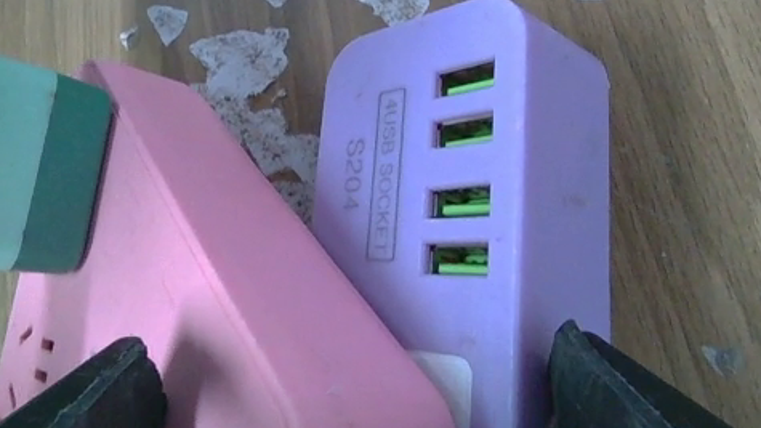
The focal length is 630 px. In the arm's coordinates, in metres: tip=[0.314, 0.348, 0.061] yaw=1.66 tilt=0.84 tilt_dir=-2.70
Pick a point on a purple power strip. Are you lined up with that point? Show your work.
Purple power strip: at (497, 172)
Spot straight below the gripper: (358, 372)
Offset right in the image ~ 0.023 m
Offset up in the image ~ 0.030 m
Image right, in the arm's axes = (cos(yaw), sin(yaw)) = (cos(1.66), sin(1.66)) = (-0.089, 0.996)
Image up, in the arm's axes = (-sin(yaw), cos(yaw)) = (-0.996, -0.089)
Move = offset right * image right + offset up * image up = 0.023 * (-0.089, 0.996) + 0.030 * (-0.996, -0.089) = (-0.032, 0.020) m
Target = tip + move = (0.314, 0.348) + (-0.032, 0.020) = (0.282, 0.368) m
Distance to move = sqrt((-0.032)**2 + 0.020**2) = 0.038 m
Lined up (within 0.02 m)? 0.038 >= 0.02, so no
